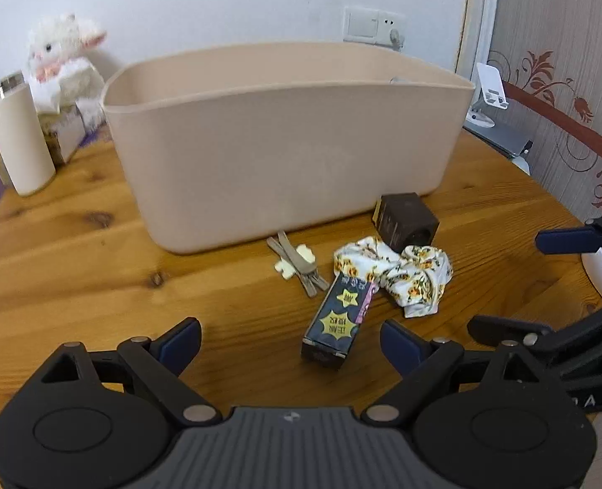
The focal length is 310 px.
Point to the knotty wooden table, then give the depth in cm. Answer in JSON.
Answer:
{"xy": [62, 259], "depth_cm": 21.0}

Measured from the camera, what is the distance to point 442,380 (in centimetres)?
7.4

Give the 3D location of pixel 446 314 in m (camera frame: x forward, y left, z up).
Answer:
(0.193, -0.099, -0.047)

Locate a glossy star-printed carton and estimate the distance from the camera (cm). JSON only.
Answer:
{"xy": [335, 324], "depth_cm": 16.0}

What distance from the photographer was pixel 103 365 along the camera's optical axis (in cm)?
8.0

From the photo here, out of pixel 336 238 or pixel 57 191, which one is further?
pixel 57 191

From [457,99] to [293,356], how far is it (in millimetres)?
220

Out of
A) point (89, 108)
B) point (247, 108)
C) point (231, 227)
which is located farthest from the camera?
point (89, 108)

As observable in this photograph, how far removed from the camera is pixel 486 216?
27.9 centimetres

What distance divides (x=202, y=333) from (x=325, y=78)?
12.85 inches

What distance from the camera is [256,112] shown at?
15.2cm

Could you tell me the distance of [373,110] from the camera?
0.587 ft

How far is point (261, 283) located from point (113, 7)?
0.584 m

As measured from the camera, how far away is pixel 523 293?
20.7 centimetres

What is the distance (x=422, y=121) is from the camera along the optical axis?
204mm

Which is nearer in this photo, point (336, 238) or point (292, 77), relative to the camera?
point (336, 238)

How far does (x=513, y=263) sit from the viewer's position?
0.756ft

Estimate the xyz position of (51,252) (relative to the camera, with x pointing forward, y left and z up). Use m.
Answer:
(0.216, 0.225, -0.007)

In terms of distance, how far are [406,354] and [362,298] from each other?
63 millimetres
